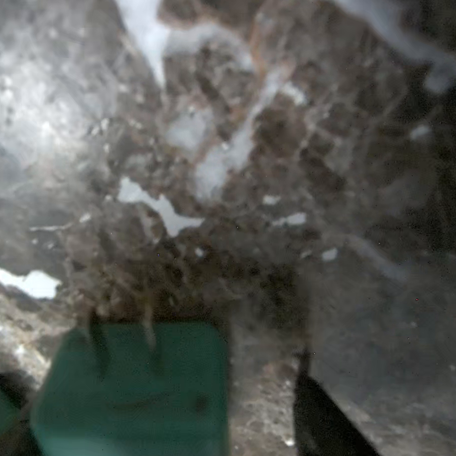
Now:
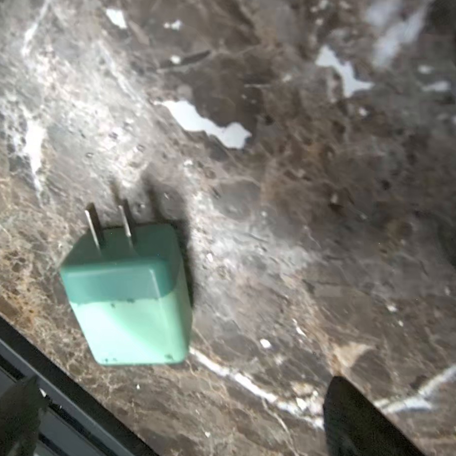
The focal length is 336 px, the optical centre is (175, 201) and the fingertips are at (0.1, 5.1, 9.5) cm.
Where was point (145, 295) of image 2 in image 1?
out of view
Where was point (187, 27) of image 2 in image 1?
out of view
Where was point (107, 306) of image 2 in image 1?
out of view
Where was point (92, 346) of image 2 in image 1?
out of view
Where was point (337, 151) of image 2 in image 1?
[179, 296]
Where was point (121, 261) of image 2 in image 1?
out of view
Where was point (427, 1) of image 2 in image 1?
[253, 114]
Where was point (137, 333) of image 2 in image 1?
out of view
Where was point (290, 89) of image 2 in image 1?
[95, 230]
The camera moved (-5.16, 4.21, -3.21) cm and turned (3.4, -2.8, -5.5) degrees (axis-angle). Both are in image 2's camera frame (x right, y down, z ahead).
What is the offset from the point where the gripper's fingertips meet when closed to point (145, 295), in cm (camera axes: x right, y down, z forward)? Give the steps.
In image 1: out of view, so can't triangulate
Estimated depth: about 11.4 cm
Right of the camera: about -1.0 cm
Down from the camera: about 3.0 cm
Offset = (right, down, depth) - fingertips = (-1.0, 3.0, 11.4) - (0.1, 5.1, 9.5) = (-1.1, -2.1, 1.9) cm
Would the fingertips close on that exact spot? no
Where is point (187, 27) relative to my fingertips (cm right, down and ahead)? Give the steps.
In image 1: out of view, so can't triangulate
Estimated depth: about 10.4 cm
Right of the camera: about 0.4 cm
Down from the camera: about -5.0 cm
Offset = (right, down, depth) - fingertips = (0.4, -5.0, 10.4) - (0.1, 5.1, 9.5) = (0.3, -10.1, 0.9) cm
Would the fingertips close on that exact spot? no
